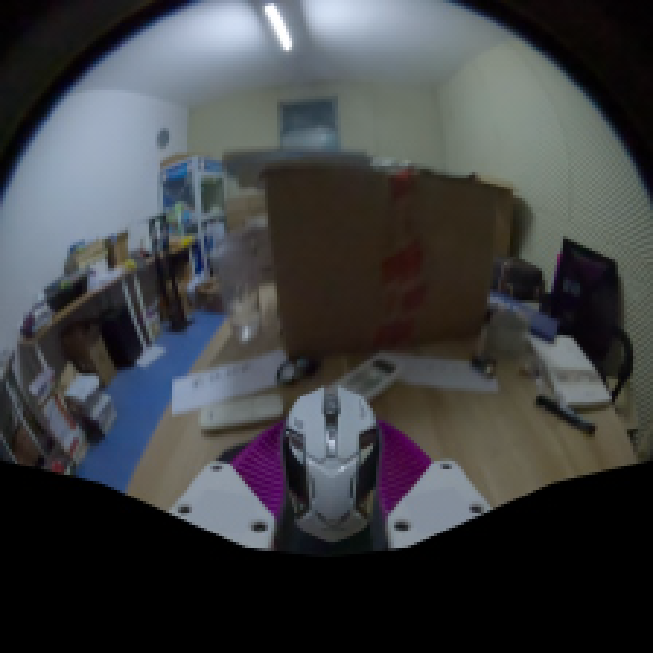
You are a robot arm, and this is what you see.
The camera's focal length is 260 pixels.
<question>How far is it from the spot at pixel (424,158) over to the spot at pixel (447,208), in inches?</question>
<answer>143 in</answer>
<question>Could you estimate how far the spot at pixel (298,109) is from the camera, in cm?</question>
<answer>269 cm</answer>
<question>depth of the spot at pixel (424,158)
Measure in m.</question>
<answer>2.93 m</answer>
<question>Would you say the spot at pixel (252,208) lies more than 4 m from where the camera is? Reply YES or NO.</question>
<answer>NO</answer>
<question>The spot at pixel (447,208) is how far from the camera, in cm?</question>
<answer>35 cm</answer>
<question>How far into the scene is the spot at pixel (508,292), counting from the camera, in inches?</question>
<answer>58 in</answer>
